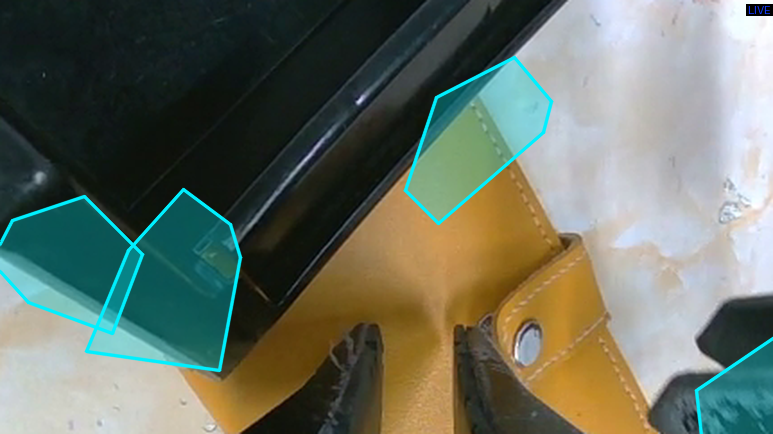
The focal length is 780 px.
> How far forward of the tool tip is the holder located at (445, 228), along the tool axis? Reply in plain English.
Along where the gripper points, the separation between its tips and the holder located at (445, 228) is 2.2 cm.
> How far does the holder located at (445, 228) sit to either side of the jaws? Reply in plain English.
The left/right displacement of the holder located at (445, 228) relative to the tool tip is 0.7 cm to the right.
